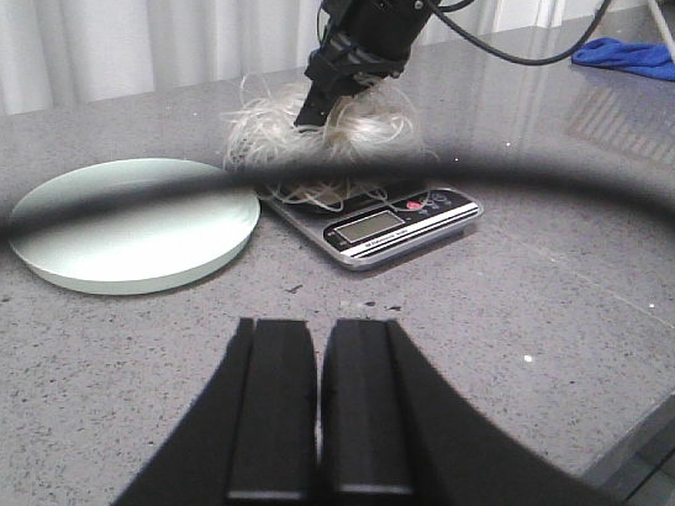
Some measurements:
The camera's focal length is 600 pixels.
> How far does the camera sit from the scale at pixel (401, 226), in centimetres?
About 46.7 centimetres.
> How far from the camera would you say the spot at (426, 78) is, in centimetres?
I'd say 88.5 centimetres.
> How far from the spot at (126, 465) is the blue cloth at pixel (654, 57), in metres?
I'd say 0.958 metres.
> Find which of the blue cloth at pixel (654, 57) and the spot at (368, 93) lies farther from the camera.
The blue cloth at pixel (654, 57) is further away.
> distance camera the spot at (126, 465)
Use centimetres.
The camera is 30.3 centimetres from the spot at (126, 465).
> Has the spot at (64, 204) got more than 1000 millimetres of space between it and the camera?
No
